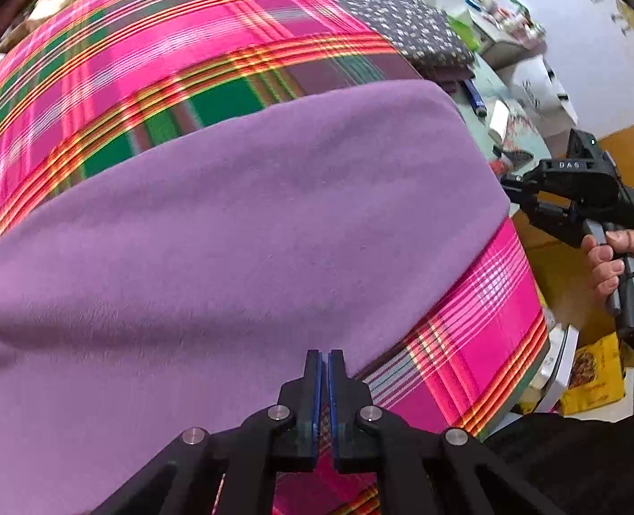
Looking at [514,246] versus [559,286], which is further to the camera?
[559,286]

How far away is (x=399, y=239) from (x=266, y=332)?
0.288 ft

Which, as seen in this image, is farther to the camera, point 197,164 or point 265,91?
point 265,91

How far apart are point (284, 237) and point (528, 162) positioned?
567 mm

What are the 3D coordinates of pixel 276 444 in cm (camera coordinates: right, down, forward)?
(-1.2, 5.4, 6.6)

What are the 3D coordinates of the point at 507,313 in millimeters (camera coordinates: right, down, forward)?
(144, 39, 167)

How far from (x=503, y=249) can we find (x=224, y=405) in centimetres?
21.3

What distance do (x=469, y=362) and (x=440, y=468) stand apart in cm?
11.7

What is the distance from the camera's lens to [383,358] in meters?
0.138

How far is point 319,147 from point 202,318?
0.106 m

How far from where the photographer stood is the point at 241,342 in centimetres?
11.8

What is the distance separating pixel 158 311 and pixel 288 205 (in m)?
0.081

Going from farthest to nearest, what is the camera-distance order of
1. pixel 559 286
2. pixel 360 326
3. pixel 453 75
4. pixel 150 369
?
1. pixel 559 286
2. pixel 453 75
3. pixel 360 326
4. pixel 150 369

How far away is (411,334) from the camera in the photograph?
0.144 metres

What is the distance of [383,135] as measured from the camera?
0.511 ft

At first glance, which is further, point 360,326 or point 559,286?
point 559,286

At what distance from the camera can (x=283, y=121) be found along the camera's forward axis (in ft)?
0.455

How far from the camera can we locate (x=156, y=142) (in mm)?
128

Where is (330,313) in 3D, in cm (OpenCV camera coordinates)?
(0.6, 2.7, 13.2)

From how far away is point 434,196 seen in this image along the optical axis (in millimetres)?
161

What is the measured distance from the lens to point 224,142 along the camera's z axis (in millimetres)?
130

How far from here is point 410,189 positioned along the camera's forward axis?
15.6 cm

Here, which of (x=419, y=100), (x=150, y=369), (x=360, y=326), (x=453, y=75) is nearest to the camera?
(x=150, y=369)
